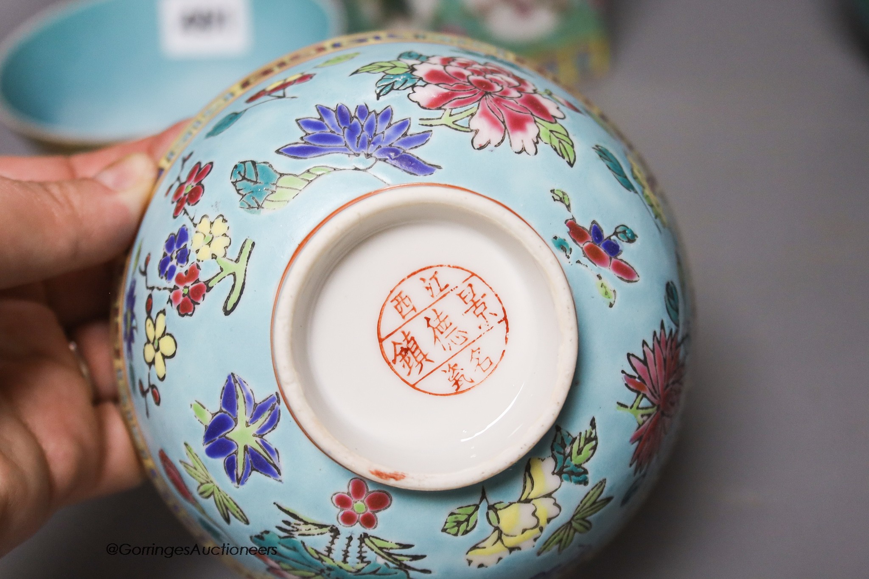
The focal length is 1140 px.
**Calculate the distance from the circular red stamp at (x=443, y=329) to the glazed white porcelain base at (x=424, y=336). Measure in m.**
0.004 m

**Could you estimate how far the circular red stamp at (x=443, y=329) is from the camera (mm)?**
230 mm

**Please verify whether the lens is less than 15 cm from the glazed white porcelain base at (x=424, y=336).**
No

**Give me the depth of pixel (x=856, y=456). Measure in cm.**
33.9 cm

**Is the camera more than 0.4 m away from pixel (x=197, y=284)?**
No

